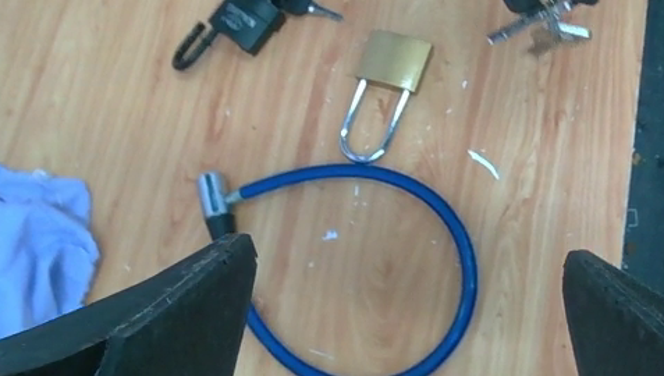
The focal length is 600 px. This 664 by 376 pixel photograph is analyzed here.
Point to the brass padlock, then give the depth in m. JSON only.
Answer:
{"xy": [387, 78], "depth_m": 0.502}

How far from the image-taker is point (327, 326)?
479mm

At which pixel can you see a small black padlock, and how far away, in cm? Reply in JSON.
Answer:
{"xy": [241, 16], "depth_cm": 55.8}

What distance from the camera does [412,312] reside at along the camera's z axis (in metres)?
0.46

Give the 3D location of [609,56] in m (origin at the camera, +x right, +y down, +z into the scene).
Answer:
(0.220, -0.105, 0.453)

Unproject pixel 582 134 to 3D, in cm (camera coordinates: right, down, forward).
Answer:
(19.4, -4.1, 44.5)

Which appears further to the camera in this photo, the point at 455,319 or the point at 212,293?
the point at 455,319

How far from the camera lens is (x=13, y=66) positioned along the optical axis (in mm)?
684

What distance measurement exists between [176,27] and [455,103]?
0.30m

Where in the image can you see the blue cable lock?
(366, 287)

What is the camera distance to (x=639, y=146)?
0.43 meters

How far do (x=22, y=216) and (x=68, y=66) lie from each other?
0.18 metres

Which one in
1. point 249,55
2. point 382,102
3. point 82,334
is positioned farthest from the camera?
point 249,55

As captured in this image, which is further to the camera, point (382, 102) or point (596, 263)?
point (382, 102)

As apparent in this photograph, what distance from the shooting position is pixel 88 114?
2.060 feet

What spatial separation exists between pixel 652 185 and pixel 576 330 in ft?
1.11

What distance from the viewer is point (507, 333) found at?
1.404ft

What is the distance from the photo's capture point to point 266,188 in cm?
51.9

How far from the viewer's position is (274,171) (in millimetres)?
534

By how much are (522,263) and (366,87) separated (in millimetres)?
202
